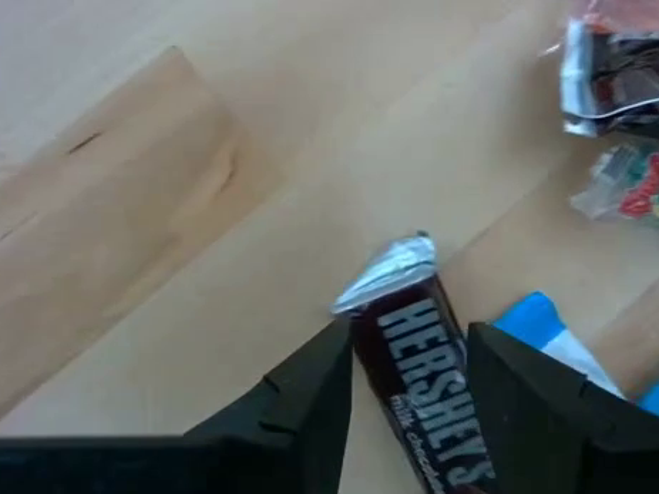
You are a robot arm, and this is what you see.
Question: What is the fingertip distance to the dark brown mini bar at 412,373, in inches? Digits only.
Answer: 0.4

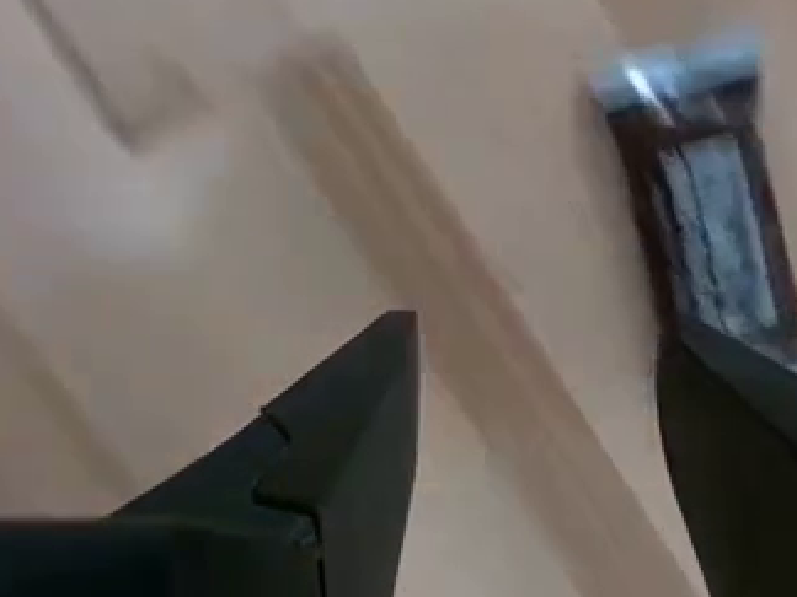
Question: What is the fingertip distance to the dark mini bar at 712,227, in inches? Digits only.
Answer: 2.2

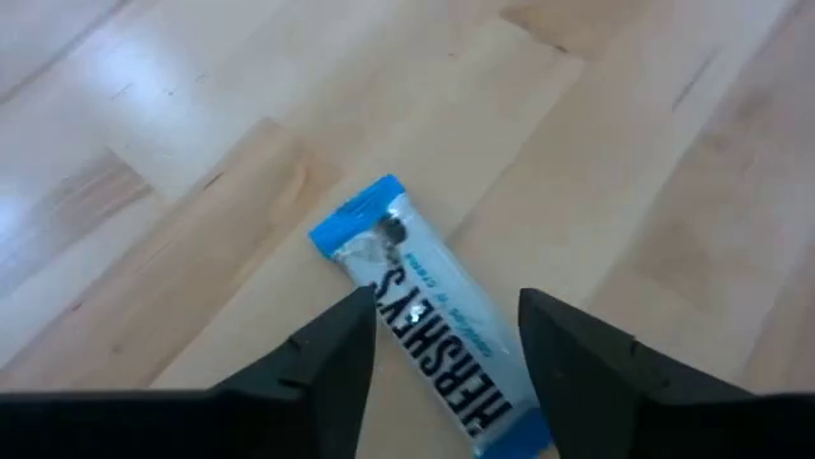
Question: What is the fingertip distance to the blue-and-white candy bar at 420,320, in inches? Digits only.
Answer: 0.6

